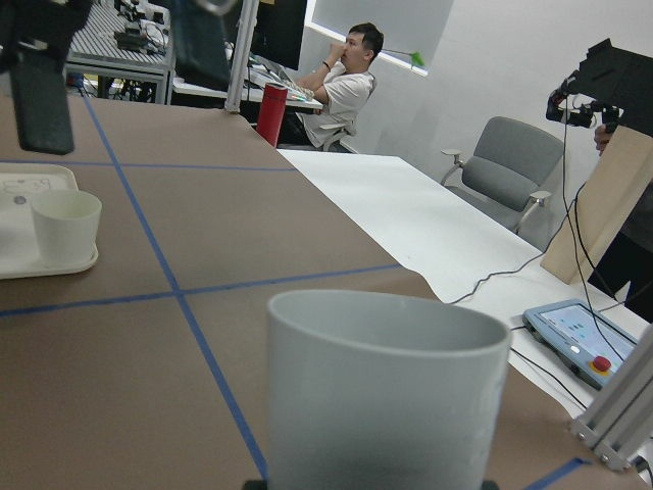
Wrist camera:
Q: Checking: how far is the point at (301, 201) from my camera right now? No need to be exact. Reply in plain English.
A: 97 cm.
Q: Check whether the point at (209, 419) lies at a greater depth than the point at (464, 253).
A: no
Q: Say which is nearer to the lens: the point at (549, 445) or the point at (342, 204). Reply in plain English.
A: The nearer one is the point at (549, 445).
